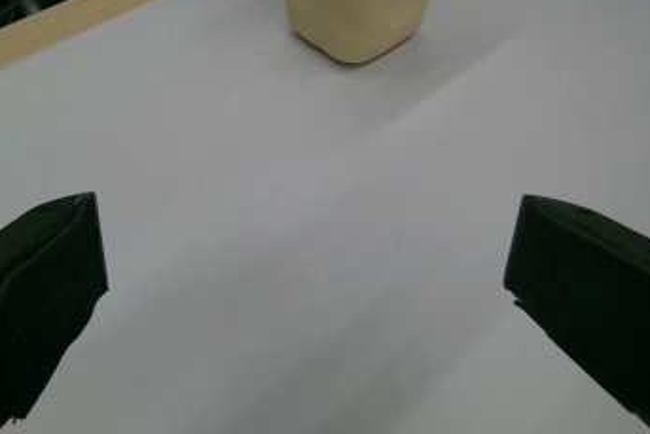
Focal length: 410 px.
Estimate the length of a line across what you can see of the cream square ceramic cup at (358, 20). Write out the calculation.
Physical size ~ 9.4 cm
Endpoints: (290, 20), (421, 20)
Size in pixels = 421 - 290 = 131 px
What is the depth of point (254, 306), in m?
0.205
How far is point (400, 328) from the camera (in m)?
0.195
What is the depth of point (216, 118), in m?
0.276
